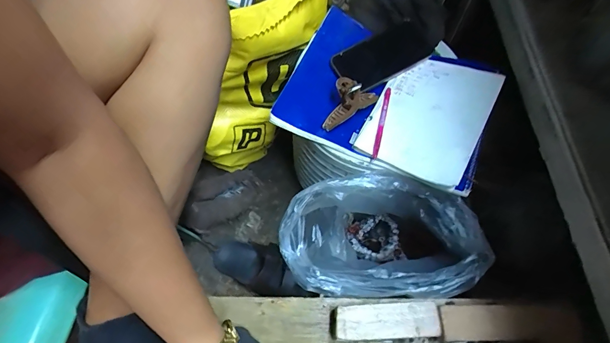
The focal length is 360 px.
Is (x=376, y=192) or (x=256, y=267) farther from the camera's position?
(x=256, y=267)

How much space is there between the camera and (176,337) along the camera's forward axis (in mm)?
290

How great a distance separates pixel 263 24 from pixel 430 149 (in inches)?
11.98

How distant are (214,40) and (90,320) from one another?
0.965 ft

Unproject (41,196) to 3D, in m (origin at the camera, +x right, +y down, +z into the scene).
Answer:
(-0.185, 0.017, 0.251)

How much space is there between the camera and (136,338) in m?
0.356

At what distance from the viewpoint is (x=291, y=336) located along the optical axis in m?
0.443

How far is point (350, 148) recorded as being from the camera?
514mm

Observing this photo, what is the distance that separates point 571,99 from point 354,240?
1.362 ft

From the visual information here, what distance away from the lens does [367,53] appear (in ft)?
1.869

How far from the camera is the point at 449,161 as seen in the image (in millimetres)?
524

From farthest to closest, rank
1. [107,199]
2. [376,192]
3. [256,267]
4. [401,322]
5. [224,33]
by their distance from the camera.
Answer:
[256,267] → [376,192] → [401,322] → [224,33] → [107,199]

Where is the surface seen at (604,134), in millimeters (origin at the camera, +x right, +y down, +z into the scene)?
(366, -45, 436)

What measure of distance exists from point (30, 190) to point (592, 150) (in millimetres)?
576

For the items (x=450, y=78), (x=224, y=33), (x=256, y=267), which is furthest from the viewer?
(x=256, y=267)

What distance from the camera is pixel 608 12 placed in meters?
0.467

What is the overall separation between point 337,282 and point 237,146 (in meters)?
0.362

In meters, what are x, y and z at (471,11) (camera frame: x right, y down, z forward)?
(0.266, -0.256, 0.571)

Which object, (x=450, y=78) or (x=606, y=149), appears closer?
(x=606, y=149)

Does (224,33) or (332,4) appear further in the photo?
(332,4)

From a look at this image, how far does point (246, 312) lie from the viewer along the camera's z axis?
457mm

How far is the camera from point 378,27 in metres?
0.598

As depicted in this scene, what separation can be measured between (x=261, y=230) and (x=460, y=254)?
446 millimetres
